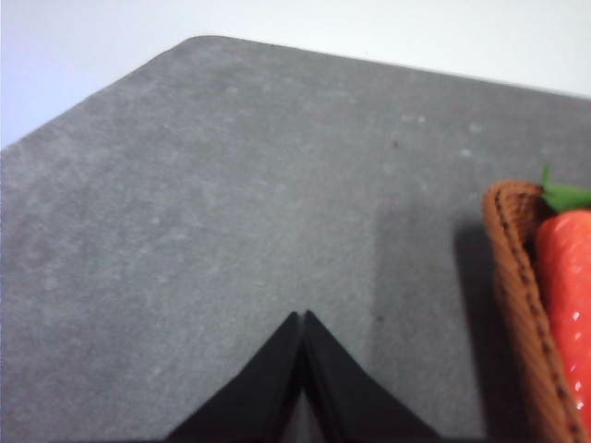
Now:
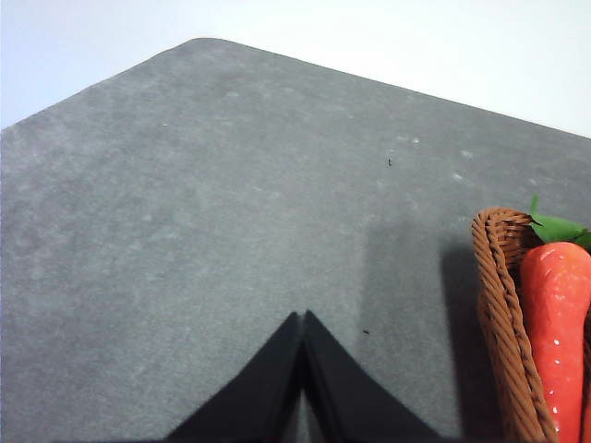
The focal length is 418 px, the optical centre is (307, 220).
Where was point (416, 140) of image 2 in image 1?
[422, 119]
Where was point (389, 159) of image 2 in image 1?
[395, 141]
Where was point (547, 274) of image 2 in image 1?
[562, 245]
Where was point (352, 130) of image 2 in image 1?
[355, 115]
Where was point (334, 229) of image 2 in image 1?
[343, 217]
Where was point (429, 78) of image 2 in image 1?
[432, 55]
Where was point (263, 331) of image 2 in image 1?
[276, 325]
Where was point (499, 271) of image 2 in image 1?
[512, 247]
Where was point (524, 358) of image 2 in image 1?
[543, 334]
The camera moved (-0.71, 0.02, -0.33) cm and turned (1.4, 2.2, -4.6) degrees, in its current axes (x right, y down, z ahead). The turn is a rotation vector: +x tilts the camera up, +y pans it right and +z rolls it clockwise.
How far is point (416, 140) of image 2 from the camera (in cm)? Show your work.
In image 1: (422, 119)
Lens distortion: small
Corrected for the turn = (422, 119) rotated by (-1.4, -2.2, 4.6) degrees = (412, 139)
Shift in x = 412 - 416 = -4 px, too small to triangulate
Depth ≈ 54.9 cm
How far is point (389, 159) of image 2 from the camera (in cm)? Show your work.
In image 1: (395, 141)
Lens distortion: small
Corrected for the turn = (395, 141) rotated by (-1.4, -2.2, 4.6) degrees = (384, 159)
Shift in x = 384 - 389 = -5 px, too small to triangulate
Depth ≈ 48.9 cm
